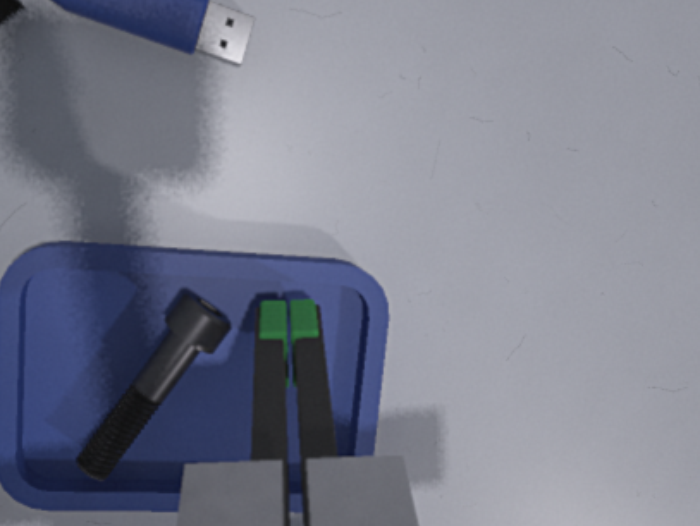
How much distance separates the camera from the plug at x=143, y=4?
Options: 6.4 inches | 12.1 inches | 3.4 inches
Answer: 6.4 inches
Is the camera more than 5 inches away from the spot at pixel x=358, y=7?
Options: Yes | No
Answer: Yes
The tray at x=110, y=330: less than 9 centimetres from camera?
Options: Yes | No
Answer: No
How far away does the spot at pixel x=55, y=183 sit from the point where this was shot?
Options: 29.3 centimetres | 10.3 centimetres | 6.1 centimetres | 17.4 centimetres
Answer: 17.4 centimetres
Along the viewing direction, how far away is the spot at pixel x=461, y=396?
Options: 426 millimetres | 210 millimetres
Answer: 210 millimetres
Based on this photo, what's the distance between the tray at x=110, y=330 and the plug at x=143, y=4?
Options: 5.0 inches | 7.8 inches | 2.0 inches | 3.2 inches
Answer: 3.2 inches
